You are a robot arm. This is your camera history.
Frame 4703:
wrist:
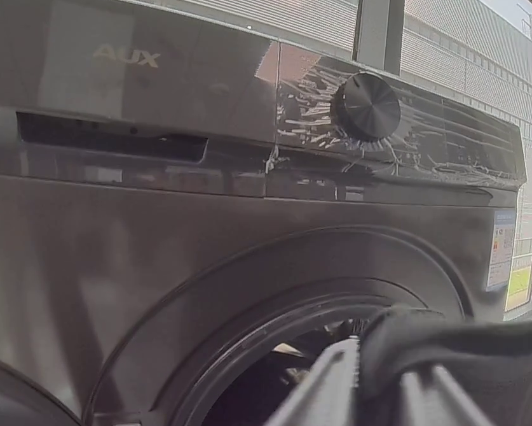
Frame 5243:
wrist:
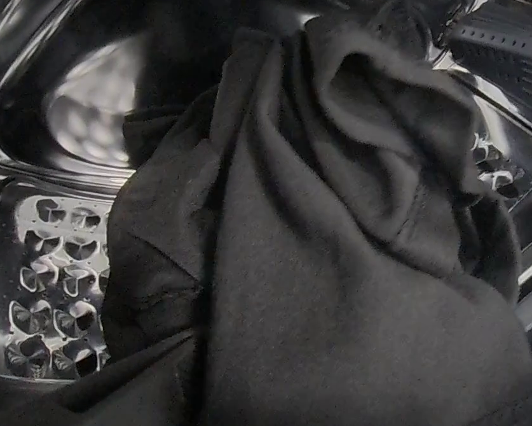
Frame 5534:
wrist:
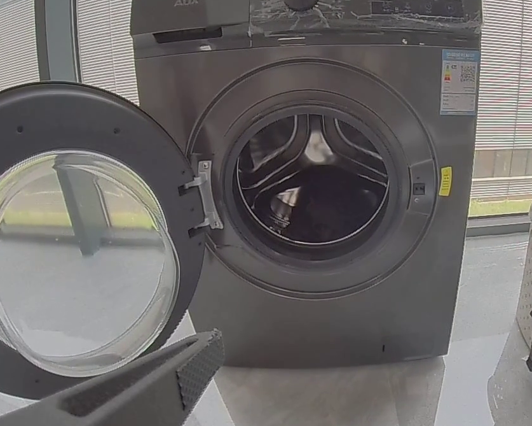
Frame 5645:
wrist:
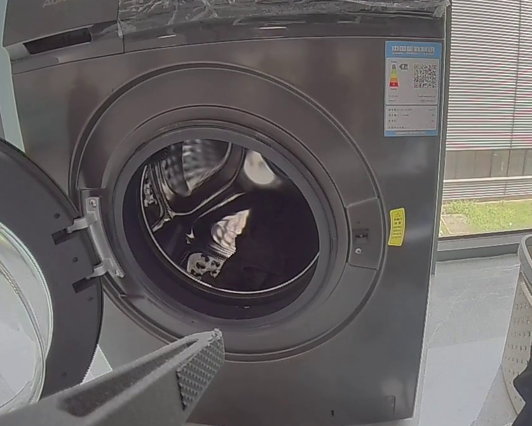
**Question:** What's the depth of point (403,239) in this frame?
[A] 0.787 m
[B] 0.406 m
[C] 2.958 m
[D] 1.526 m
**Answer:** B

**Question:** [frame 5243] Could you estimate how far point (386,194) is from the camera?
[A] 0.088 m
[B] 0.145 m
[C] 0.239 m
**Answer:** A

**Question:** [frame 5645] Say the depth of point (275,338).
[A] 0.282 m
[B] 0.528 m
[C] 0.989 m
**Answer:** B

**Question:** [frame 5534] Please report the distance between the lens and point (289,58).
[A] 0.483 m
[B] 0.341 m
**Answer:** A

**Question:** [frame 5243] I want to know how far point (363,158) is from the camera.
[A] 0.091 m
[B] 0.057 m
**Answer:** A

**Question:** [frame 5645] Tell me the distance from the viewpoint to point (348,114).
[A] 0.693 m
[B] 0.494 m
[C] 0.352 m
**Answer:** C

